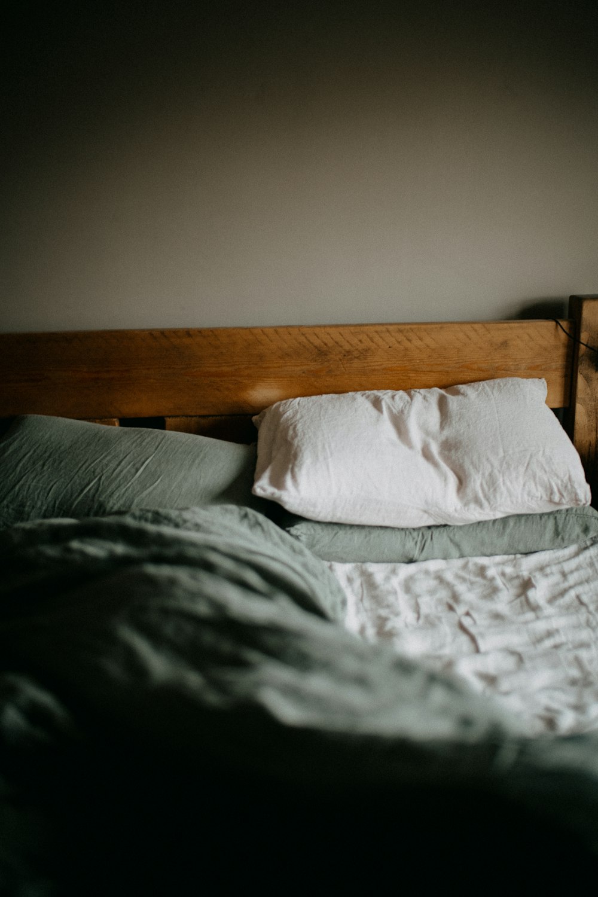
### How far from the camera would you say the white pillow at pixel (420, 455) is? Answer in centimetres. Round it. Number only.
154

### Before I go further, how long is the white pillow at pixel (420, 455)? Answer in centimetres. Round it. Number only.
65

